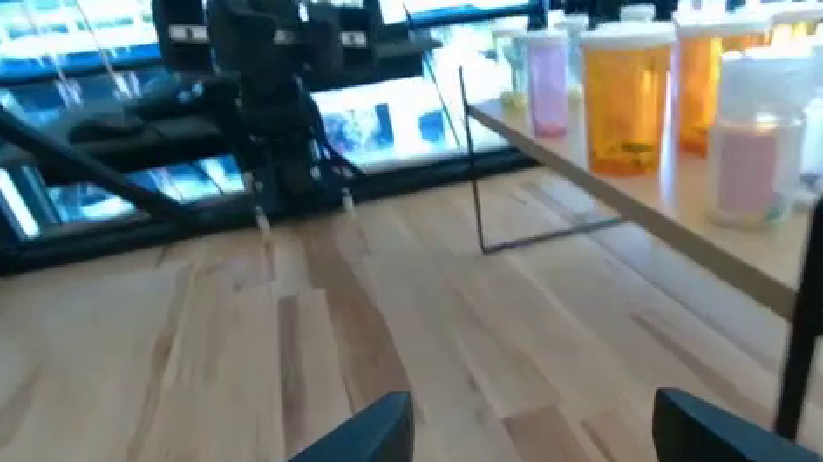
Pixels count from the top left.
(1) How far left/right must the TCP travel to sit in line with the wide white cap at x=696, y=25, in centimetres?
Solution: 9.0 centimetres right
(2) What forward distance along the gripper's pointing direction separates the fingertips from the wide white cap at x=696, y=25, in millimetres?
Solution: 211 millimetres
